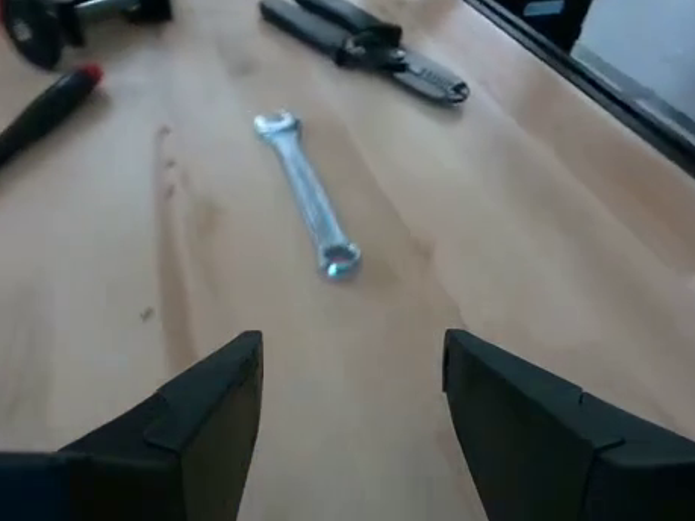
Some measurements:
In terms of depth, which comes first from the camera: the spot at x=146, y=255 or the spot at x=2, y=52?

the spot at x=146, y=255

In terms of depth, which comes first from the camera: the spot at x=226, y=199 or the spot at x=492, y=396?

the spot at x=492, y=396

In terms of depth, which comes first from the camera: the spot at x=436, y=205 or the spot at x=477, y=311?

the spot at x=477, y=311

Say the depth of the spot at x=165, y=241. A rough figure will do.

188 millimeters

